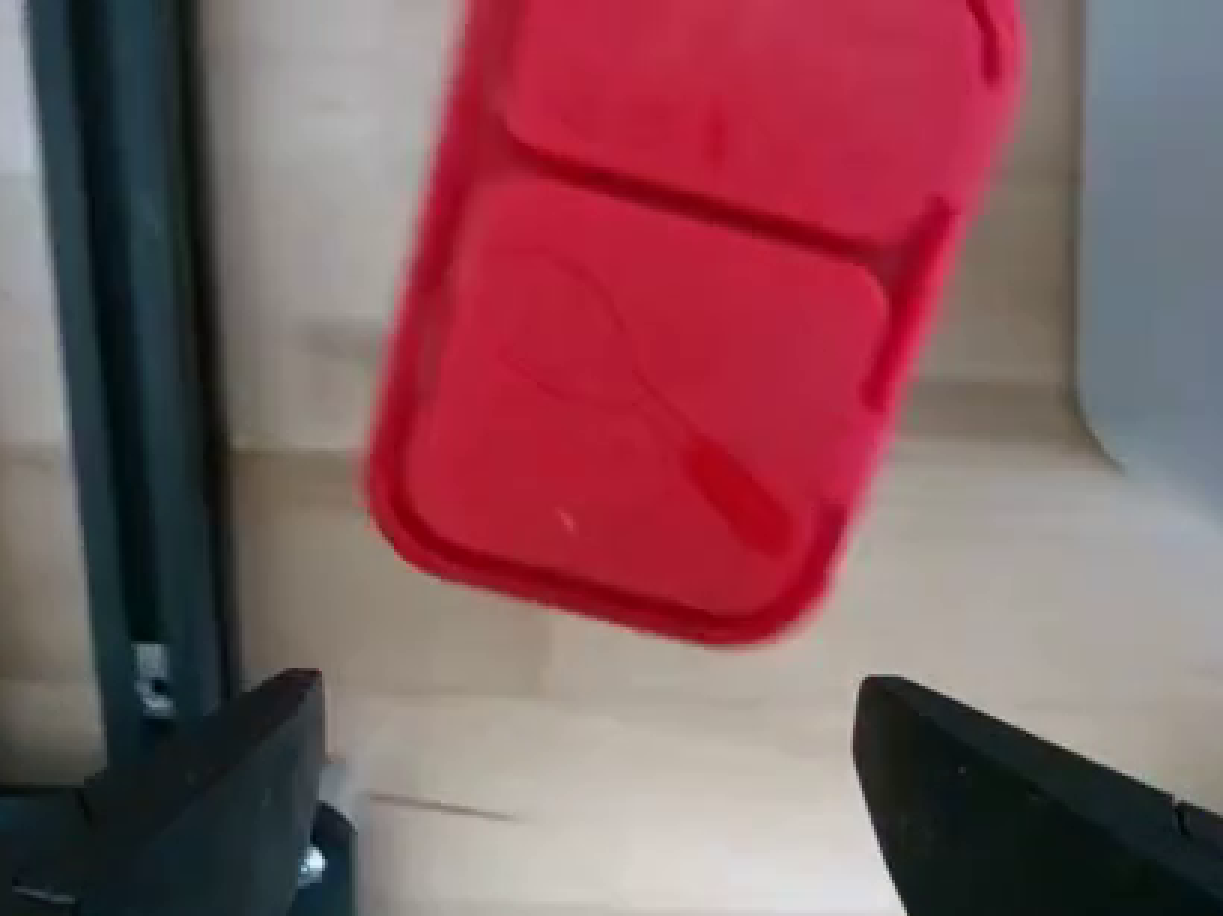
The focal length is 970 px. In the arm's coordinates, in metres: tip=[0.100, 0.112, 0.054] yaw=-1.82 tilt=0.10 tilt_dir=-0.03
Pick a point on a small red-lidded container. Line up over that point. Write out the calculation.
Small red-lidded container: pixel (717, 153)
Where the gripper would land: (562, 553)
Error right in the image ≈ 0.009 m
Error up in the image ≈ 0.058 m
Image right, in the arm's axes = (cos(yaw), sin(yaw)) = (cos(-1.82), sin(-1.82)) = (-0.247, -0.969)
Image up, in the arm's axes = (-sin(yaw), cos(yaw)) = (0.969, -0.247)
Move = error right * image right + error up * image up = 0.009 * (-0.247, -0.969) + 0.058 * (0.969, -0.247) = (0.054, -0.023) m
Goal = tip + move = (0.100, 0.112) + (0.054, -0.023) = (0.154, 0.089) m
Length of the move = sqrt(0.054^2 + (-0.023)^2) = 0.059 m
Lined up before the move (within 0.02 m)? 0.059 >= 0.02, so no
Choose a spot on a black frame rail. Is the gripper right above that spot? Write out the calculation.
Black frame rail: pixel (114, 46)
Where the gripper would land: (562, 553)
Error right in the image ≈ -0.068 m
Error up in the image ≈ 0.083 m
Image right, in the arm's axes = (cos(yaw), sin(yaw)) = (cos(-1.82), sin(-1.82)) = (-0.247, -0.969)
Image up, in the arm's axes = (-sin(yaw), cos(yaw)) = (0.969, -0.247)
Move = error right * image right + error up * image up = -0.068 * (-0.247, -0.969) + 0.083 * (0.969, -0.247) = (0.097, 0.045) m
Goal = tip + move = (0.100, 0.112) + (0.097, 0.045) = (0.197, 0.157) m
Length of the move = sqrt(0.097^2 + 0.045^2) = 0.107 m
Lined up (within 0.02 m)? 0.107 >= 0.02, so no
